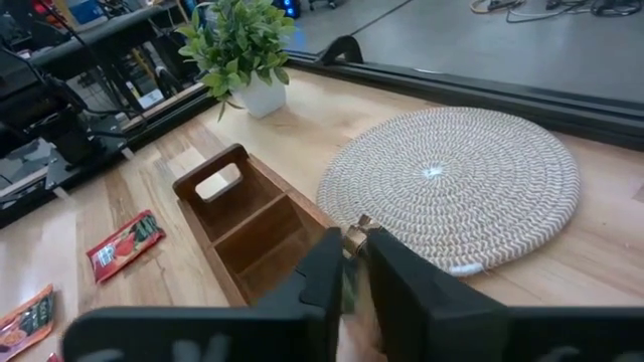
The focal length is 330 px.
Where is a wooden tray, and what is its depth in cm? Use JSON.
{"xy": [258, 224], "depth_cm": 24.0}
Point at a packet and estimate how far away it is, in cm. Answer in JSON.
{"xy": [113, 254], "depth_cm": 32.7}
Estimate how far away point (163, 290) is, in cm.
27.7
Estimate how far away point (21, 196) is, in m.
0.474
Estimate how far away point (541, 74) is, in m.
1.822
